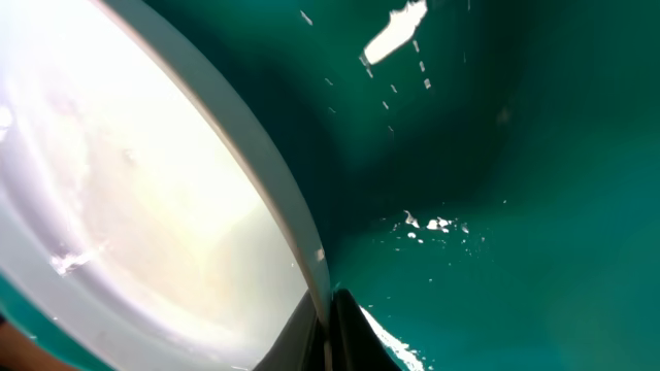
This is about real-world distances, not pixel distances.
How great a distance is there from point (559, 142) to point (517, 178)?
13mm

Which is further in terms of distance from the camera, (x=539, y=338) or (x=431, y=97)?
(x=539, y=338)

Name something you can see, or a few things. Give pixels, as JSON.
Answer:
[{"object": "plate", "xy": [135, 186]}]

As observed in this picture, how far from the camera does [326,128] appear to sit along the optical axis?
3.87 inches

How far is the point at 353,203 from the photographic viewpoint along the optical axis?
108mm

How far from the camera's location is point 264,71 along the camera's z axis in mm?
96

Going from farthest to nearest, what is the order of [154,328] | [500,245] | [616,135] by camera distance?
[154,328] > [500,245] > [616,135]

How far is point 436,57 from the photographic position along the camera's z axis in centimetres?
8.1

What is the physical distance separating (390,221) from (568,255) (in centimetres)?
5.1

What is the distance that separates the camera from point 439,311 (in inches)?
4.70

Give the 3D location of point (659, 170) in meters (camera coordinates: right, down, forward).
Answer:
(0.078, -0.003, 0.078)

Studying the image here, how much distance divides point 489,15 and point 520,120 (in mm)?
26

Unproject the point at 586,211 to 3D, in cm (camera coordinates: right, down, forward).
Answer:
(6.8, 0.7, 8.7)

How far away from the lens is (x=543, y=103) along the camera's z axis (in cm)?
7.8

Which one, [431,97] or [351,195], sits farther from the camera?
[351,195]

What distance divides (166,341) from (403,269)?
0.119 m

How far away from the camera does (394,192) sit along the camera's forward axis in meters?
0.102

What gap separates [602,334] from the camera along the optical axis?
103 mm
